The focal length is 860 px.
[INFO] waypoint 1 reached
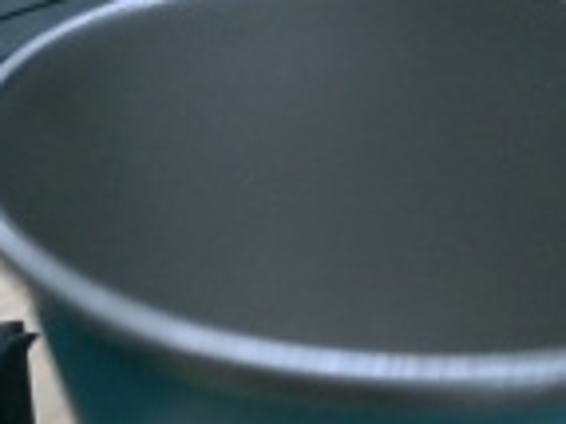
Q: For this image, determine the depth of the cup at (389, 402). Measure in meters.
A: 0.050 metres
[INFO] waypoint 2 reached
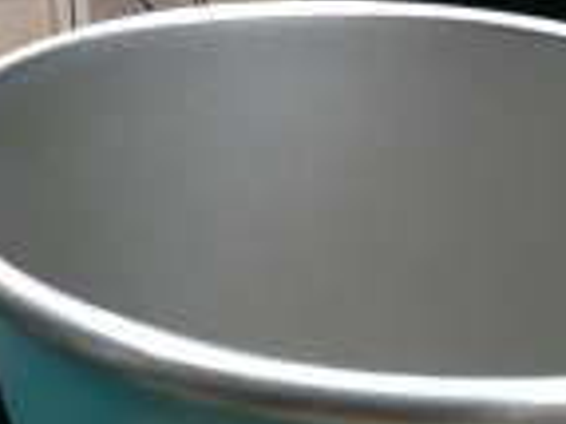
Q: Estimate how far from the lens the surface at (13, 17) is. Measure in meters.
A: 1.409 metres
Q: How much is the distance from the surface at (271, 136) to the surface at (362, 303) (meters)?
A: 0.030 metres
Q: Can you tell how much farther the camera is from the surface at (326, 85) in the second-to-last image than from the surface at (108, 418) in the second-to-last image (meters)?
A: 0.055 metres
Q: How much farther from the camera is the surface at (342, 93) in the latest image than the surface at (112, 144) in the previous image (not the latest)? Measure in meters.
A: 0.020 metres
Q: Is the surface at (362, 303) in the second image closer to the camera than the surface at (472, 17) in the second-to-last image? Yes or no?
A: No
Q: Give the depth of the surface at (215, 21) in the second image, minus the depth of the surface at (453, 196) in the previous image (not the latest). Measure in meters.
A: -0.023 metres
